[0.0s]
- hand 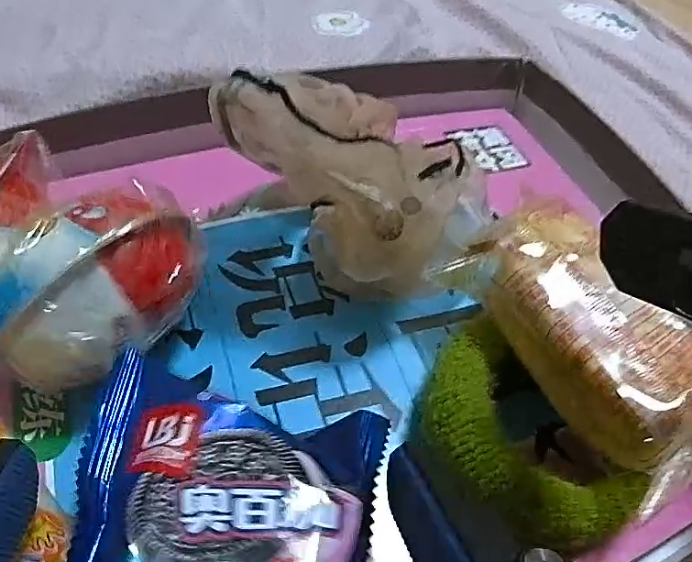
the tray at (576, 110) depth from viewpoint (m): 0.25
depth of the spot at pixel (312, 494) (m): 0.11
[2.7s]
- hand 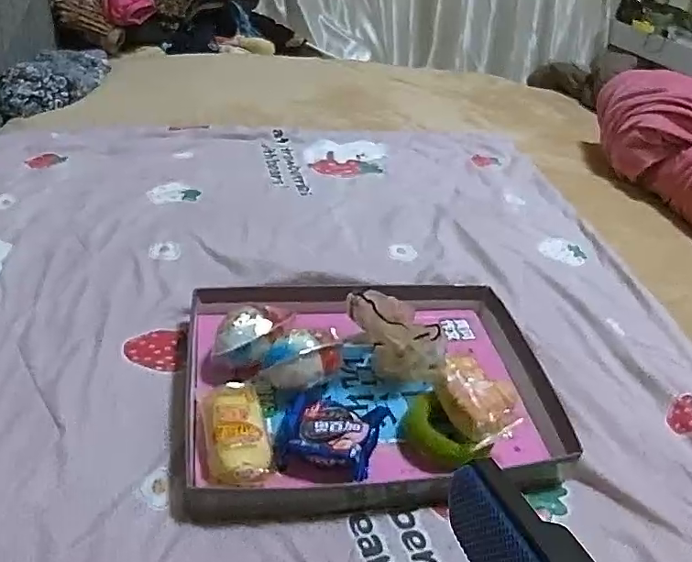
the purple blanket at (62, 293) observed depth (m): 0.52
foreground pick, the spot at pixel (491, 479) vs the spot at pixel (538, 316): spot at pixel (491, 479)
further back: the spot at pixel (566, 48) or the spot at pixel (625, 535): spot at pixel (566, 48)
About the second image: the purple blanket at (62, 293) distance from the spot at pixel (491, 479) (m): 0.52
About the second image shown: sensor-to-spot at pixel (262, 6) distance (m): 2.35
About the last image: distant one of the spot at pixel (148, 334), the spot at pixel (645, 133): spot at pixel (645, 133)
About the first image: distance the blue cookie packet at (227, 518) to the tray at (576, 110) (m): 0.24
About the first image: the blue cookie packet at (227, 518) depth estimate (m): 0.11
